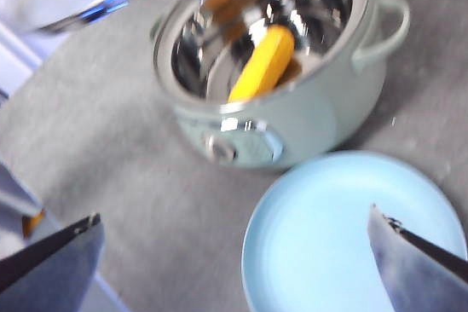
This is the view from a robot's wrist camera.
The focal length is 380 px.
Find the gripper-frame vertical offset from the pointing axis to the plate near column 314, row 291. 182 mm down
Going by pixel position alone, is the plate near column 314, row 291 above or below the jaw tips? Below
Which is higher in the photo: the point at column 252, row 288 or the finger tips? The finger tips
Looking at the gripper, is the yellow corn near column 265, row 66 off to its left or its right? Right
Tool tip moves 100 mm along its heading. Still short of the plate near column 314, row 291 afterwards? Yes
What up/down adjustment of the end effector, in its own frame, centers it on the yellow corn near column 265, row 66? 3 mm up
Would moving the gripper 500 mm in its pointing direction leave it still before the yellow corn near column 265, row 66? No
